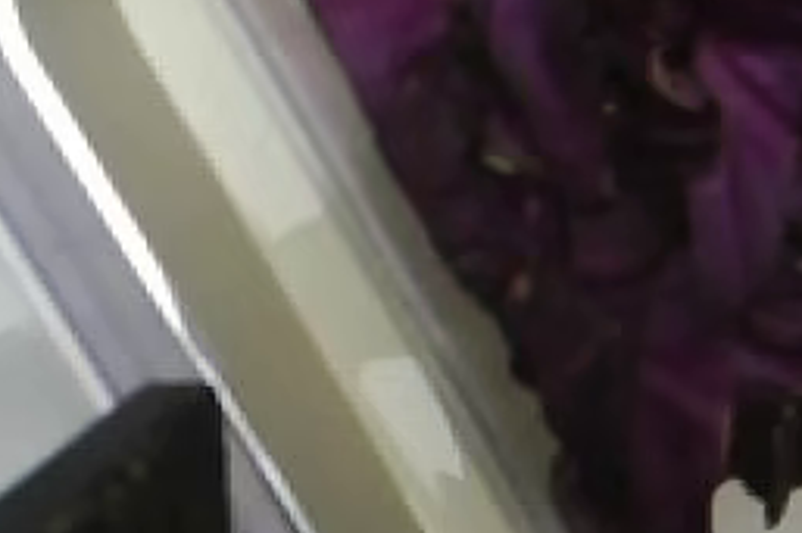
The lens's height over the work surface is 9 inches.
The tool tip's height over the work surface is 4 inches.
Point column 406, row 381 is 0 inches above the work surface.
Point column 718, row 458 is 1 inch above the work surface.
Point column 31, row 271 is 0 inches above the work surface.
